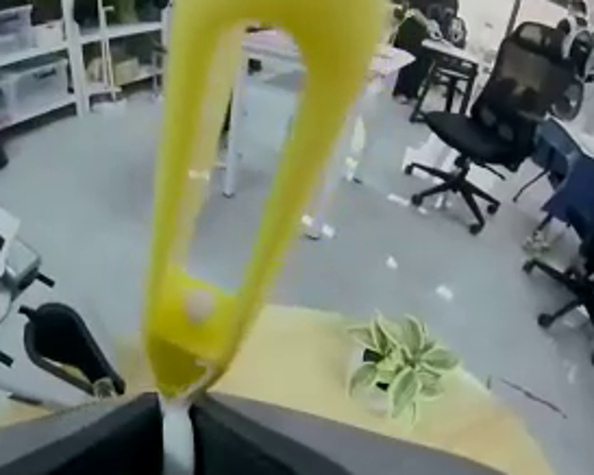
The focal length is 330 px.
Operator: Determine whether the surface at (260, 144) is positioned at a distance of less than 3 m from the camera. (yes/no)
Robot: yes
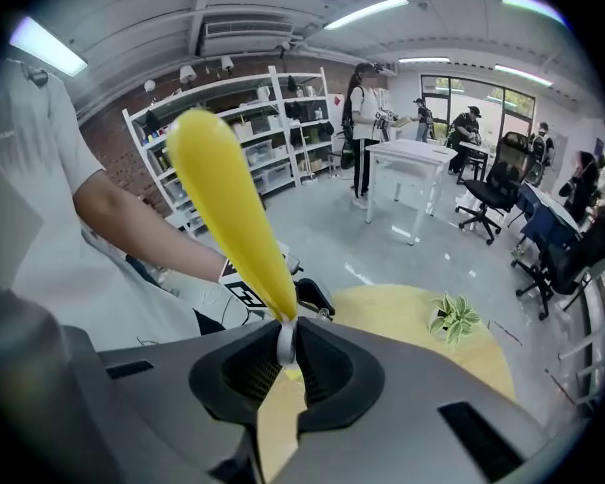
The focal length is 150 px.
Operator: Determine whether the surface at (294, 184) is positioned at a distance of less than 6 m from the camera. (yes/no)
Robot: yes
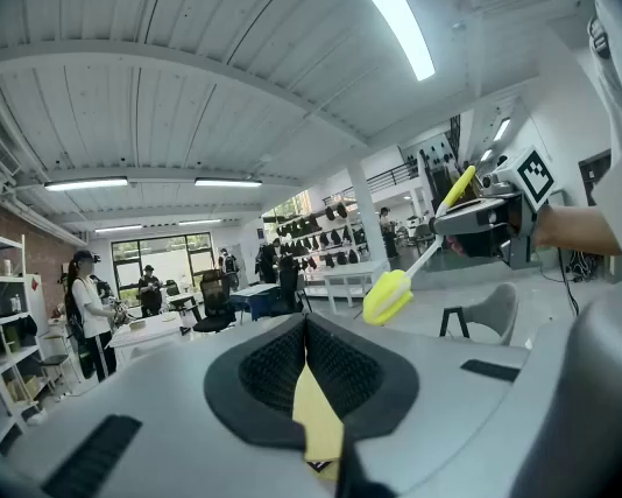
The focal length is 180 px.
Operator: Determine whether the surface at (430, 121) is positioned at a distance of less than 1 m from the camera. (yes/no)
Robot: no
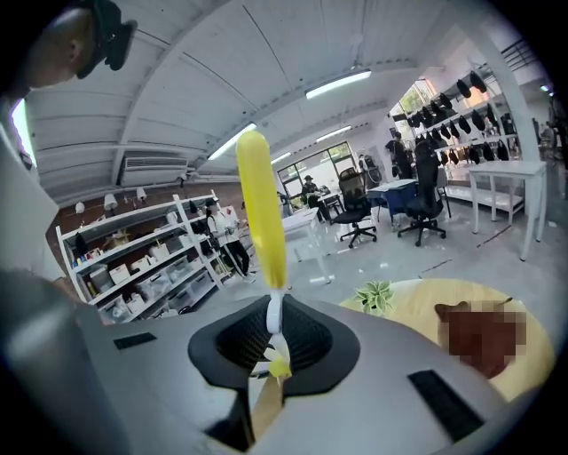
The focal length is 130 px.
Operator: Determine whether the surface at (163, 252) is positioned at a distance of less than 0.7 m from the camera. (yes/no)
Robot: no
